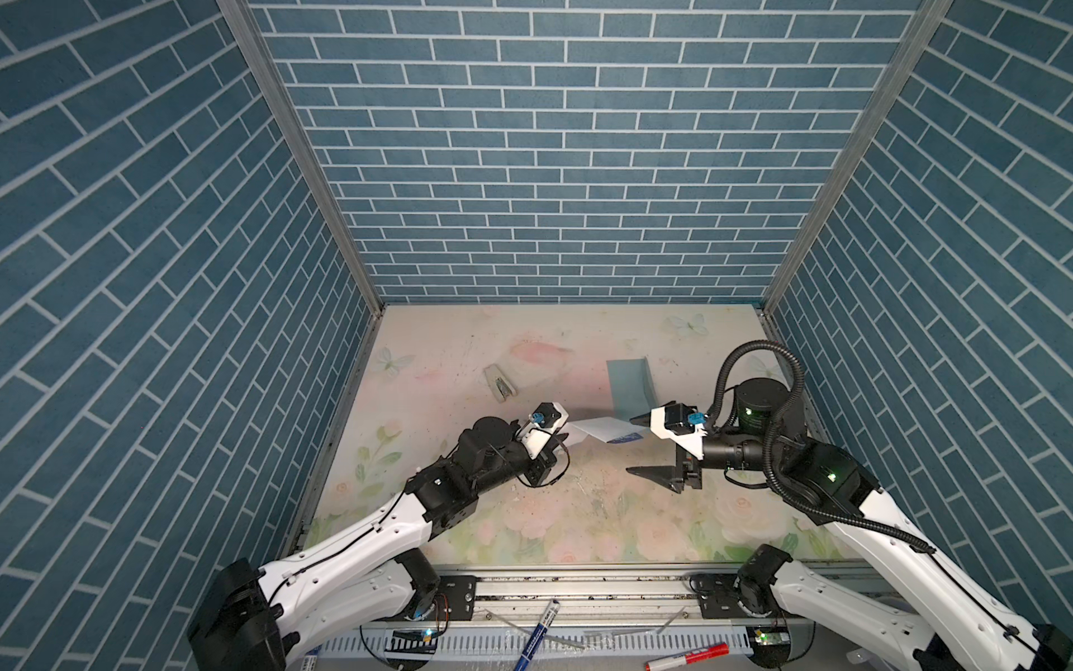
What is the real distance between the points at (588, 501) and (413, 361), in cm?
58.7
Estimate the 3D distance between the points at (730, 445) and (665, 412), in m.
0.105
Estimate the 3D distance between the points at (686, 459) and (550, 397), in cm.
52.3
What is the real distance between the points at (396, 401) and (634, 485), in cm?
61.1
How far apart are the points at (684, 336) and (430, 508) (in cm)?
86.4
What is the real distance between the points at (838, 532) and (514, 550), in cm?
56.5
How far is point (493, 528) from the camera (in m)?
0.836
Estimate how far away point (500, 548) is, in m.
0.812
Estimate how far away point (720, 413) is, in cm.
48.8
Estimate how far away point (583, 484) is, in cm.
89.4
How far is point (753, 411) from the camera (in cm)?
49.2
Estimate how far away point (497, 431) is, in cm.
58.4
